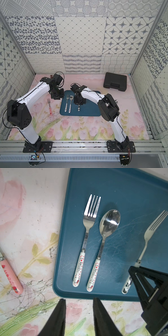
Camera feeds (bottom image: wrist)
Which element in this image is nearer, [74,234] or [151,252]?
[74,234]

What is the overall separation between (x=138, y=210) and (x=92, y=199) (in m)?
0.098

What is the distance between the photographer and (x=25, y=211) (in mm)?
161

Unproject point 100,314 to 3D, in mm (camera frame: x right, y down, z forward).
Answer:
(12, 44, 72)

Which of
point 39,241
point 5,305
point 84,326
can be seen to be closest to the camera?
point 39,241

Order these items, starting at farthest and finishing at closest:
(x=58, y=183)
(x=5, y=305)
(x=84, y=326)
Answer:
(x=84, y=326) > (x=5, y=305) > (x=58, y=183)

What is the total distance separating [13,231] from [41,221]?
0.053 m

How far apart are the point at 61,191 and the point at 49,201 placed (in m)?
0.027

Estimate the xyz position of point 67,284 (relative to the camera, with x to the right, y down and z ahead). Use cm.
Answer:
(-4.1, 7.3, 22.8)

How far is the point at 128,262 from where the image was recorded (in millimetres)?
237

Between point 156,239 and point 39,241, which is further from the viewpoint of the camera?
point 156,239

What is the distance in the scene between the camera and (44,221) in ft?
0.568

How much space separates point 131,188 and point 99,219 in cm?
7.8

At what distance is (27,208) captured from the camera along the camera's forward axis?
0.160 m

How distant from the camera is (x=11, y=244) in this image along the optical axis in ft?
0.575

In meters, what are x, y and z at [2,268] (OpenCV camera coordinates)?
(-0.167, 0.031, 0.187)

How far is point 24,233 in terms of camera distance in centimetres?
17.3

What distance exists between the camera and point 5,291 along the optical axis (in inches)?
8.11

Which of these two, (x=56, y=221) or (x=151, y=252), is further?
(x=151, y=252)

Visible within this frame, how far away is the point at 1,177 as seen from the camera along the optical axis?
5.44 inches

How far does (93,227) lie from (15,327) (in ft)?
1.034

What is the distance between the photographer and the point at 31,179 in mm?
147

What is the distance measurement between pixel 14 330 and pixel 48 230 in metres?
0.274
